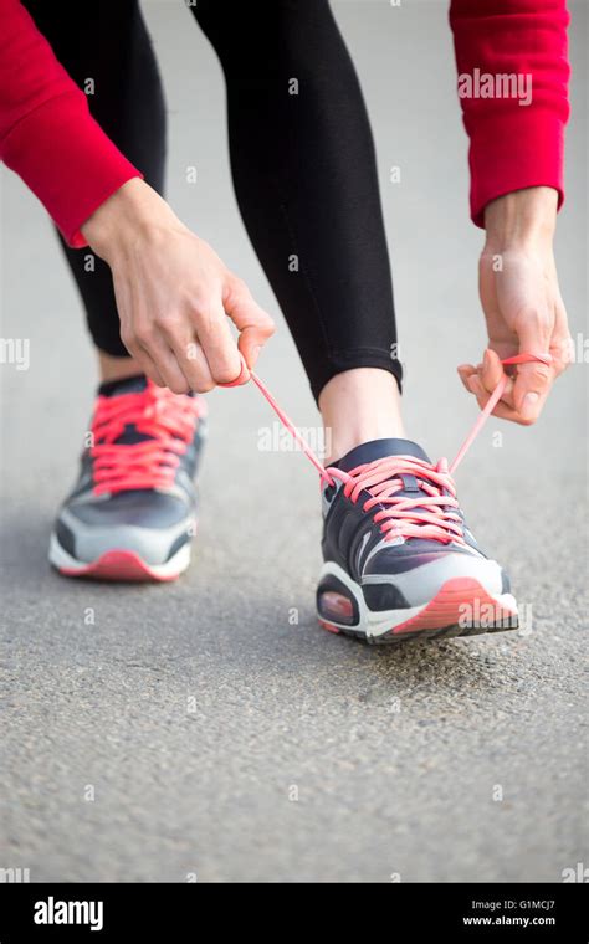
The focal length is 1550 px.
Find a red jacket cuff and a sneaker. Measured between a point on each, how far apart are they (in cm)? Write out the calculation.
Red jacket cuff: pixel (515, 157), depth ≈ 131.8 cm
Sneaker: pixel (134, 487), depth ≈ 149.9 cm
Gap across the image ≈ 44.4 cm
Depth gap = 149.9 - 131.8 = 18.1 cm
Distance = √(gap across the image² + depth gap²) = √(44.4² + 18.1²) = 47.9 cm
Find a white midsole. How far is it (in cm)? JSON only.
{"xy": [388, 617], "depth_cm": 119.3}
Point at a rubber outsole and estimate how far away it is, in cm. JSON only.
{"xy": [442, 617], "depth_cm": 116.8}
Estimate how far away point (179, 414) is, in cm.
157.7
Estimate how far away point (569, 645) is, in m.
1.293
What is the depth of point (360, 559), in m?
1.241
